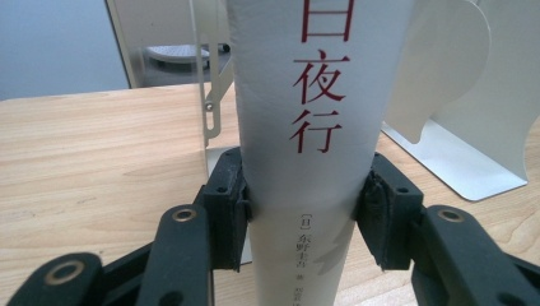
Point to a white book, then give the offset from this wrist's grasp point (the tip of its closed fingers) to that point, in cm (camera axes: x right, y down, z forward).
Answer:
(306,128), offset (-0.1, -1.3, -4.9)

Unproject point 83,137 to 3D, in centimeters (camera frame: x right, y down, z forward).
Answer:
(-20.0, -1.7, 29.4)

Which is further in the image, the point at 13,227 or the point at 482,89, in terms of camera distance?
the point at 482,89

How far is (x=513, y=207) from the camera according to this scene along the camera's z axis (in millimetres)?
256

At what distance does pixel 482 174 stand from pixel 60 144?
1.441ft

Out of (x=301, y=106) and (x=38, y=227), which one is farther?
(x=38, y=227)

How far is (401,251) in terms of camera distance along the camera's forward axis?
0.07 m

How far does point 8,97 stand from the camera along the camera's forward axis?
1.21m

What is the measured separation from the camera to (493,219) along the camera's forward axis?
0.24m

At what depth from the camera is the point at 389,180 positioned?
7.8cm

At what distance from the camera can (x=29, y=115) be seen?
32.0 cm

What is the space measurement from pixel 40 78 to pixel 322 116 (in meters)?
1.56

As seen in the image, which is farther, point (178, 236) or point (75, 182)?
point (75, 182)

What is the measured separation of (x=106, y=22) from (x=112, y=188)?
122.8 centimetres

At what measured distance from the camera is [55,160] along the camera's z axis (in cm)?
26.4

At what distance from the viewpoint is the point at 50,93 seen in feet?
4.11

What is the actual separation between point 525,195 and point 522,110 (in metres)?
0.08

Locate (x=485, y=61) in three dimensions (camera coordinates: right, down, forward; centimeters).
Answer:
(16.7, -7.1, 21.3)
